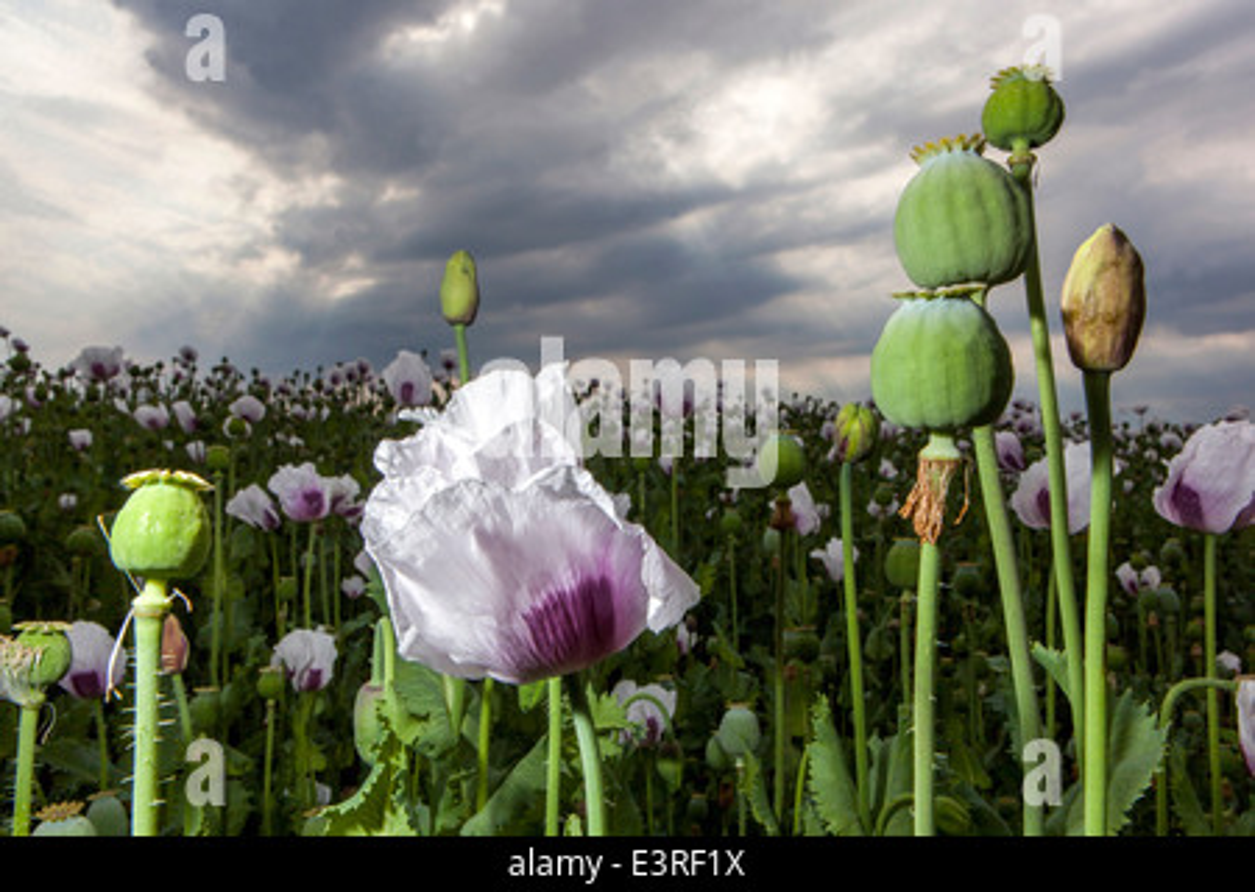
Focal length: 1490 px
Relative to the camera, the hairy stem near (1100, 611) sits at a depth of 40.7 centimeters.
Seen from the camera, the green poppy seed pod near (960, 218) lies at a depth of 40.4 centimeters.
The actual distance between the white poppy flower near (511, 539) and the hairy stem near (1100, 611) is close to 16.3 centimeters.
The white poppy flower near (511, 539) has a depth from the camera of 37.0 centimeters.
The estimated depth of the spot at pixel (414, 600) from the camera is 37.0 centimeters.
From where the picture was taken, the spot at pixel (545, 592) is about 37.7 centimeters away.
